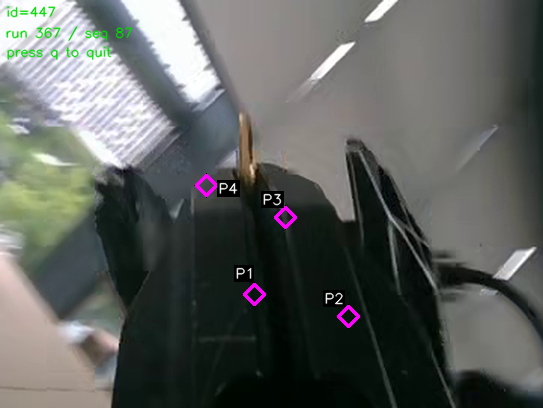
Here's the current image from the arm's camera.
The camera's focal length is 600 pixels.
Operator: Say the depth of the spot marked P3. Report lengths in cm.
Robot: 7.4
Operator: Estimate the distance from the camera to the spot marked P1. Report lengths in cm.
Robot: 6.6
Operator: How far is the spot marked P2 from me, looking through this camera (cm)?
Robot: 6.5
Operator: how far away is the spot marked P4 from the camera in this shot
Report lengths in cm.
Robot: 9.3
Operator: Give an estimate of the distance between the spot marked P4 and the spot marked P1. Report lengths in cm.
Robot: 3.1
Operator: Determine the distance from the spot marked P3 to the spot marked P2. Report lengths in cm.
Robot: 1.5
